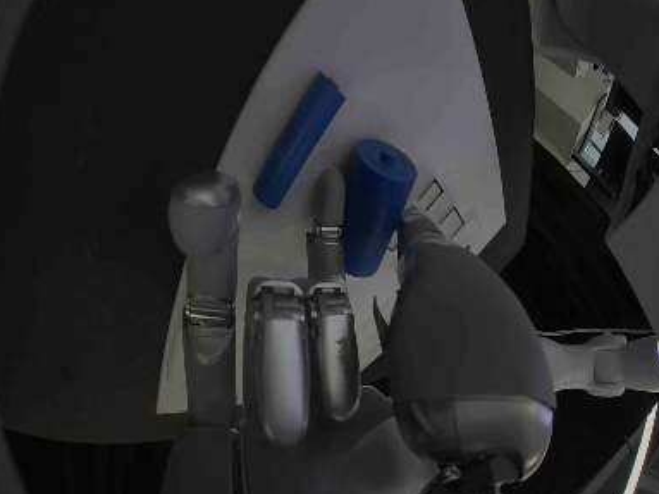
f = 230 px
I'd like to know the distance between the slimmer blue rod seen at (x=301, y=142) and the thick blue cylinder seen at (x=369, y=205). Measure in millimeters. ~39mm
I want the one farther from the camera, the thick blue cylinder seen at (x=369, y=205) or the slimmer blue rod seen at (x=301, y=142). the thick blue cylinder
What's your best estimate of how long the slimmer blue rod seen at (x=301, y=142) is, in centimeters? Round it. ~5cm
